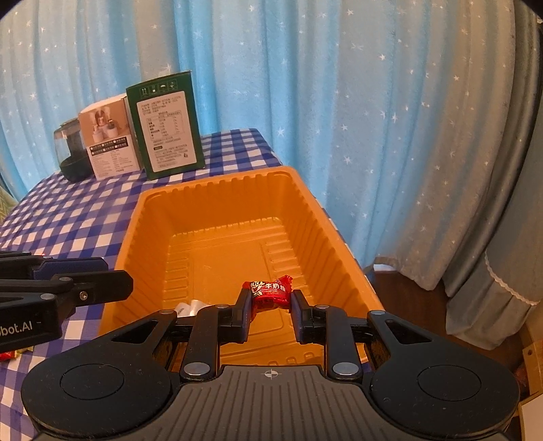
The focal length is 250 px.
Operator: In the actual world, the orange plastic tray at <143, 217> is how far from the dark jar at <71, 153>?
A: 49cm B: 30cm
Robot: A
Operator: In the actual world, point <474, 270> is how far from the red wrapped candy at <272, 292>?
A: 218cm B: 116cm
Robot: B
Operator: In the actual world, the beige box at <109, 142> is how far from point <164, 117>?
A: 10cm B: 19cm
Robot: B
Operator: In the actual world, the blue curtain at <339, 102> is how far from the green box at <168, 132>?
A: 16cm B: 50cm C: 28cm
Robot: B
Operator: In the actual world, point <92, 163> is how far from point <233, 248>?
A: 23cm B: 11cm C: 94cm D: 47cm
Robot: D
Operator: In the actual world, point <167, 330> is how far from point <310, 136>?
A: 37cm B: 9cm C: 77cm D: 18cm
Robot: C
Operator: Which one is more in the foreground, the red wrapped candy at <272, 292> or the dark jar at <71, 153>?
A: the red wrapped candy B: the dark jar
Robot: A
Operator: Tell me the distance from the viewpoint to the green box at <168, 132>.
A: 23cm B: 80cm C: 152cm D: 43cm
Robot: D
